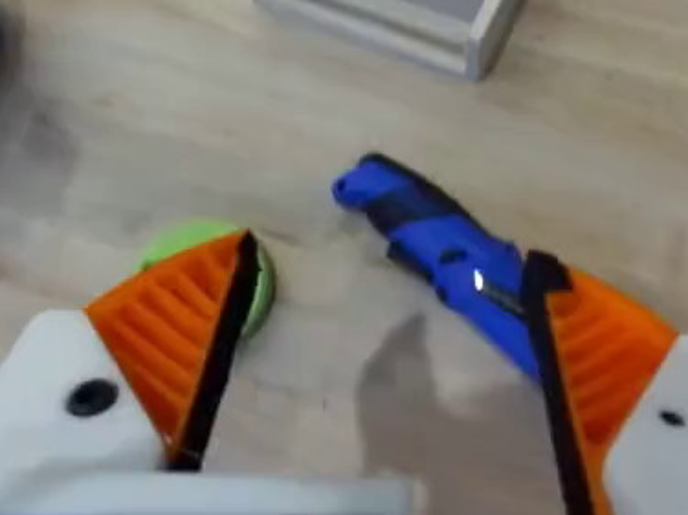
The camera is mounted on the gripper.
How much distance separates the camera from the surface at (287,332)? (Unit: cm) No need to be exact. Write numbers in words. Forty-four centimetres
how far is the surface at (17,165) from the surface at (287,332) in real life
(Unit: cm) No need to be exact. Write numbers in words. Twenty-four centimetres
Is it more than 30 centimetres from the camera to the surface at (639,48)? Write 1 for yes and 0 for no. 1
